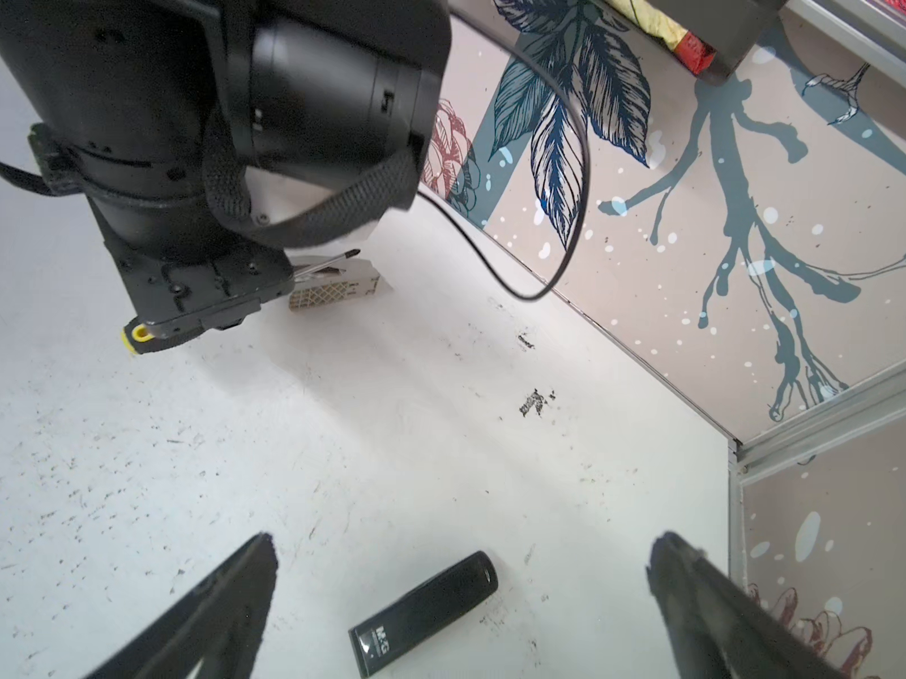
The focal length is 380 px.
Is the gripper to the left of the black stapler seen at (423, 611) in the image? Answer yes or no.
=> No
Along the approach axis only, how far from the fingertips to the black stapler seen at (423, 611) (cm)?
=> Around 9.3 centimeters forward.
